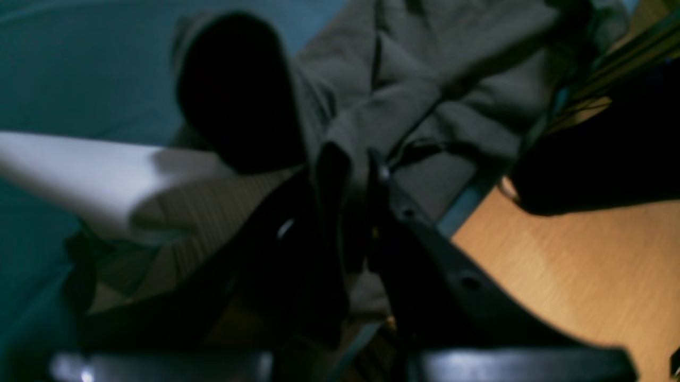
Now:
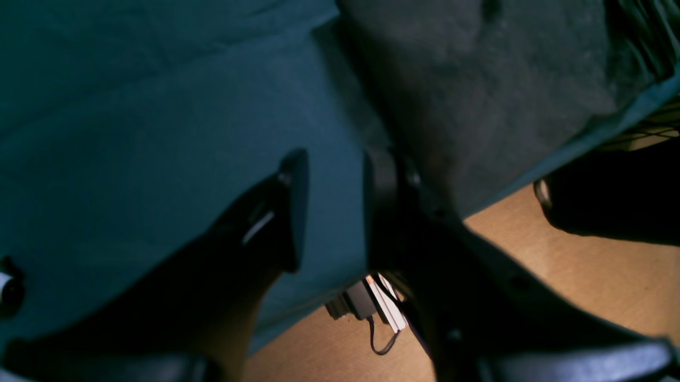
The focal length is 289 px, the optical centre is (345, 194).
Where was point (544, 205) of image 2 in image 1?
[514, 199]
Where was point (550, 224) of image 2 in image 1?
[527, 214]
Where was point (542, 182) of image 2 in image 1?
[503, 180]
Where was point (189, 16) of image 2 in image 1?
[23, 239]
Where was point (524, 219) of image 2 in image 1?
[500, 220]
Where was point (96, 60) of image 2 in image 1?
out of view
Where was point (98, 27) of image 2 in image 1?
out of view
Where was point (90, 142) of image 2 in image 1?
out of view
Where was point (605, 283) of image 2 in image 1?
[602, 253]
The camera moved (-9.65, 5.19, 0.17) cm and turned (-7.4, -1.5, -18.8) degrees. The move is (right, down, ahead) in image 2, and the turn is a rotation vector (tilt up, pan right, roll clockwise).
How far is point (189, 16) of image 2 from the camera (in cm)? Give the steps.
Match in image 1: (23, 239)
Lens distortion: too large to triangulate
Depth ≈ 18.2 cm
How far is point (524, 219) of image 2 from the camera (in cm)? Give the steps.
Match in image 1: (500, 220)
Lens distortion: small
With the camera's turn undone = (500, 220) rotated by (7.4, 1.5, 18.8) degrees = (497, 233)
Disparity in x = 497 - 524 = -27 px
Pixels from centre = 497 - 345 = 152 px
Depth = (focal length * move right - pixels from centre * move ahead) / disparity = (289 * (-9.65) - 152 * 0.17) / (-27) = (-2788.85 - 25.84) / (-27) = -2814.69 / (-27) = 104.2 cm
